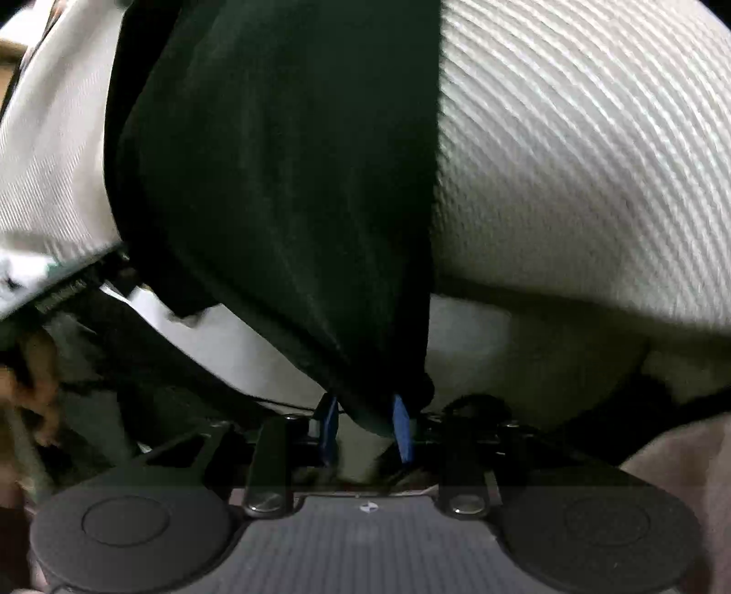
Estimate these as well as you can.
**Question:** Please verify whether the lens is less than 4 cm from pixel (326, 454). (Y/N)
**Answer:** N

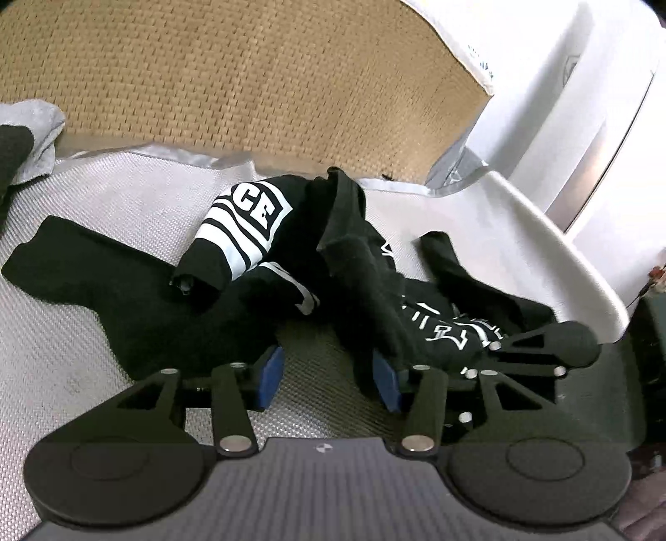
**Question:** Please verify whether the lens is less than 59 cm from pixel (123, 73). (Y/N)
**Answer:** Y

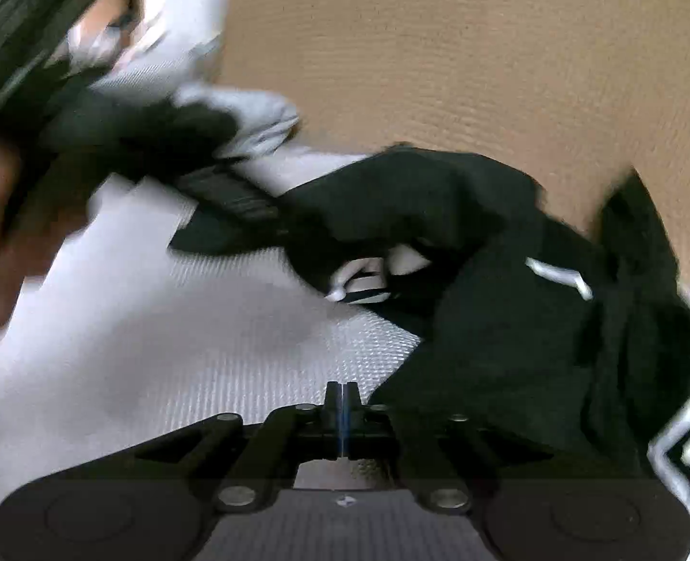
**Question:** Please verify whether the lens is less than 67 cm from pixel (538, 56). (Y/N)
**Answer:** Y

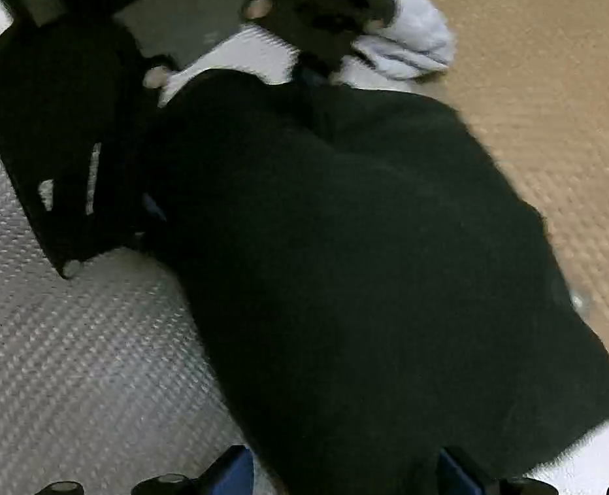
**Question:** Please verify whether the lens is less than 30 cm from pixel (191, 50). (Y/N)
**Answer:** Y

